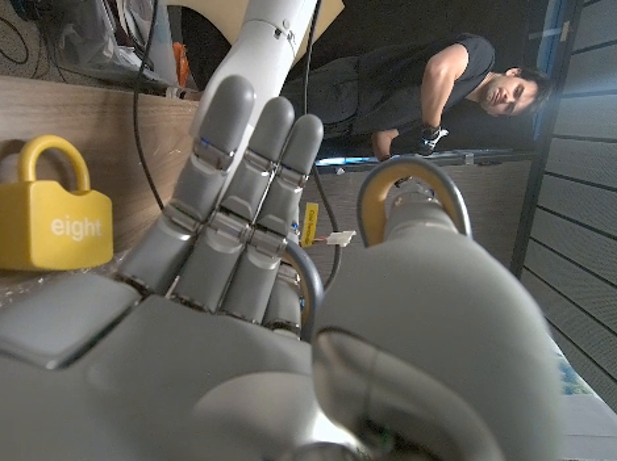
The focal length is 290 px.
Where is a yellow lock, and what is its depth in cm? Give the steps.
Location: (50, 222)
Endpoints: (46, 135), (51, 269)
Apparent size = √((51 - 46)² + (269 - 135)²) = 134 px
Actual size ≈ 7.8 cm
Distance from the camera = focal length · actual size / apparent size = 290 · 7.8 / 134 = 16.9 cm
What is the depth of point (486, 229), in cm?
193.8
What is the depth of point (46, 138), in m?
0.183
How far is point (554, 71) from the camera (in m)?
1.623
